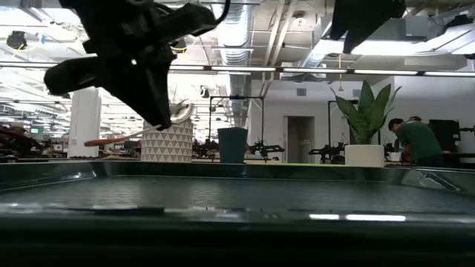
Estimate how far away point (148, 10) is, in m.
0.249
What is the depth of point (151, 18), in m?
0.250
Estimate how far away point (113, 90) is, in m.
0.241
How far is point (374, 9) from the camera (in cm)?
31.4
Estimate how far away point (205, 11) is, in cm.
21.2
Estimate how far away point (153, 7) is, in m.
0.270
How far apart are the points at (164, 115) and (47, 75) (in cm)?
12.3
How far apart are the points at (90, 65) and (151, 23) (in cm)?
7.4
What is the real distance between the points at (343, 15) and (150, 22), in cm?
21.1
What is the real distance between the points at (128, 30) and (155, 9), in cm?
7.2
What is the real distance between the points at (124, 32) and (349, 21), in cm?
23.3
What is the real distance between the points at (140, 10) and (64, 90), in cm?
11.2
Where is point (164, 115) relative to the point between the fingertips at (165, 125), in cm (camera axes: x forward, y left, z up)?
-1.0, -0.2, 1.1
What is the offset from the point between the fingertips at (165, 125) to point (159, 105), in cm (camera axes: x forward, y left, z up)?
-2.0, 0.0, 2.0
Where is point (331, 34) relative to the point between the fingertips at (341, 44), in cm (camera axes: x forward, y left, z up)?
-2.2, 2.1, 0.4
